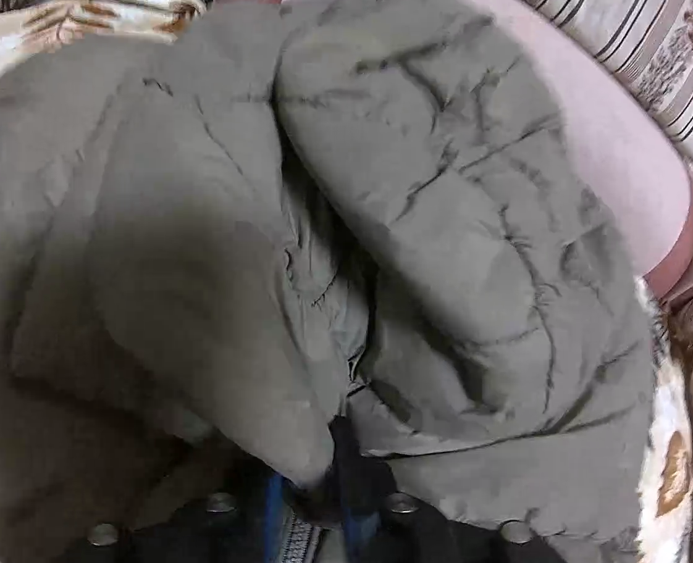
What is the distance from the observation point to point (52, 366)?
0.278ft

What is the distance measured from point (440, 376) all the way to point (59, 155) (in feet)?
0.501

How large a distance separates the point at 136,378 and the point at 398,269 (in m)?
0.084

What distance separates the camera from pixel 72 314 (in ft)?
0.293

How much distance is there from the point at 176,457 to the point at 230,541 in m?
0.059

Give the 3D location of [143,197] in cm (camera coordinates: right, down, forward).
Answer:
(-5.3, -2.4, 8.9)

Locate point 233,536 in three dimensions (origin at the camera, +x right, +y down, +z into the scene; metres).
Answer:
(-0.022, 0.052, 0.062)

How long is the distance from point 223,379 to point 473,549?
6.4 cm

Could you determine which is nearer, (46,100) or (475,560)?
(475,560)

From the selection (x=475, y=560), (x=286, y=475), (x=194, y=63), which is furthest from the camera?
(x=194, y=63)

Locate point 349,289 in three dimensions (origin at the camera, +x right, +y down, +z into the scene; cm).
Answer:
(0.1, 0.3, 13.2)

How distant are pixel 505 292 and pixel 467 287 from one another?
0.050 ft

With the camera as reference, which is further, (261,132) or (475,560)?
(261,132)

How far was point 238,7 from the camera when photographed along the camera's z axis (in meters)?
0.113

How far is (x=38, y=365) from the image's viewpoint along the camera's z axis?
0.083 meters

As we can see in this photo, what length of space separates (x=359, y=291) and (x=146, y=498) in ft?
0.338

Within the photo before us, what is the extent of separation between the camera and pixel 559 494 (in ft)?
0.444

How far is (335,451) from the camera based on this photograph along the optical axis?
90 millimetres

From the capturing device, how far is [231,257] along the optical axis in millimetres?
85

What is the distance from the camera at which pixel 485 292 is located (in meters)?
0.114

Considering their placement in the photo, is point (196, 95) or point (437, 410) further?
point (437, 410)

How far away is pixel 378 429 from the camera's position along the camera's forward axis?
126 millimetres

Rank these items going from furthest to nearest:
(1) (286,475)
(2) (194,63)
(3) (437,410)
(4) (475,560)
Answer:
(3) (437,410), (2) (194,63), (1) (286,475), (4) (475,560)
